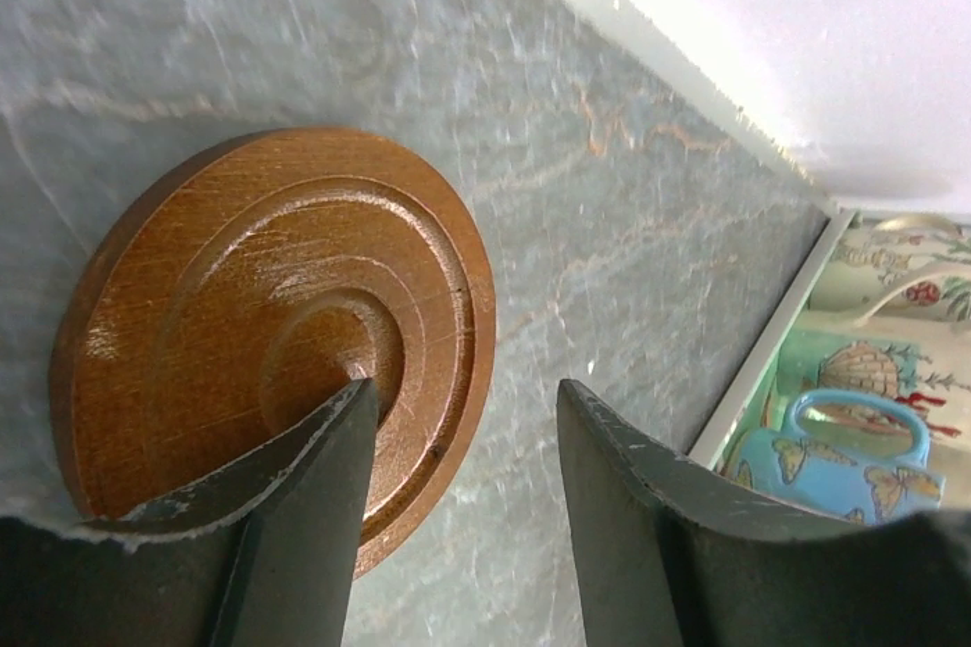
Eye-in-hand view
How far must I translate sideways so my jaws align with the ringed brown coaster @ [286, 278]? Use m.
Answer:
About 0.036 metres left, I think.
